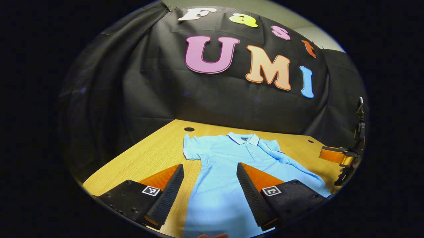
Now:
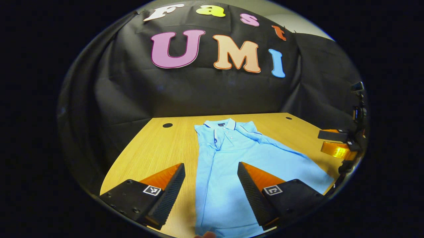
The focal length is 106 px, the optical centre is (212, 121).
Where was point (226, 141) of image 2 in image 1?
[248, 156]
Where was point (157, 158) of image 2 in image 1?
[169, 159]
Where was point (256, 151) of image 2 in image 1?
[276, 169]
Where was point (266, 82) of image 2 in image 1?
[294, 101]
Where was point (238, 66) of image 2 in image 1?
[269, 81]
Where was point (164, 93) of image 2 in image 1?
[192, 96]
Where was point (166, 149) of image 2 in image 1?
[182, 152]
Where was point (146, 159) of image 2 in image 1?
[157, 157]
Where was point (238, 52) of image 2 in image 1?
[271, 66]
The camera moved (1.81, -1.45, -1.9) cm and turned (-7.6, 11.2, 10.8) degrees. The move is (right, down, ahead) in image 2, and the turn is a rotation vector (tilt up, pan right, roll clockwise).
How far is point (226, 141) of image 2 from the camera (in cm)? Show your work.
Match in image 1: (248, 156)
Lens distortion: too large to triangulate
Depth by eye ≈ 39.1 cm
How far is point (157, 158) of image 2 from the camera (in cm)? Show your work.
Match in image 1: (169, 159)
Lens distortion: too large to triangulate
Depth by eye ≈ 27.2 cm
